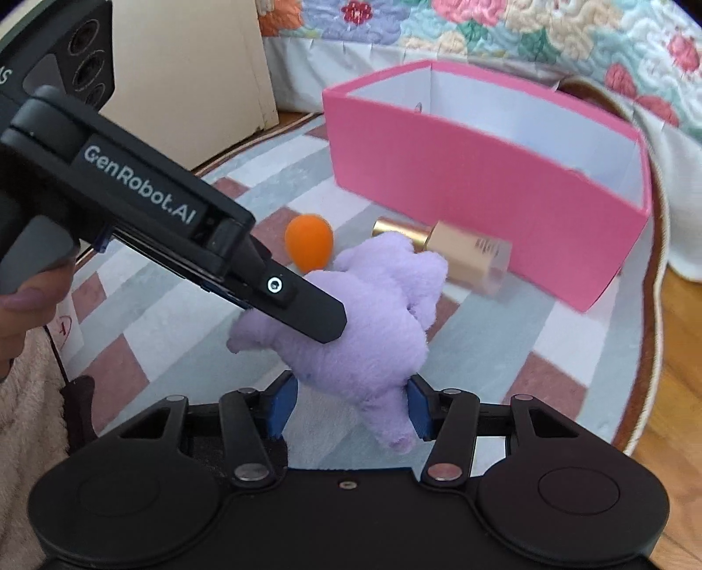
Q1. Between the spot at pixel x=378, y=118 and the spot at pixel x=96, y=363, what's the distance?
(a) 33.1 centimeters
(b) 18.4 centimeters
A1. a

Q2. Between the spot at pixel x=299, y=260 and the spot at pixel x=212, y=159, what's the distance?
(a) 30.8 centimeters
(b) 17.8 centimeters
A2. a

Q3. Between the spot at pixel x=457, y=400 and the spot at pixel x=380, y=227, what's the distance?
(a) 6.6 centimeters
(b) 11.2 centimeters
(c) 19.1 centimeters
A3. c

Q4. depth from camera for the spot at pixel x=506, y=237
(a) 33.4 centimeters
(b) 23.5 centimeters
A4. b

Q5. Tell me: the spot at pixel x=457, y=400 or the spot at pixel x=96, y=363, which is nearer the camera?
(a) the spot at pixel x=96, y=363
(b) the spot at pixel x=457, y=400
A5. b

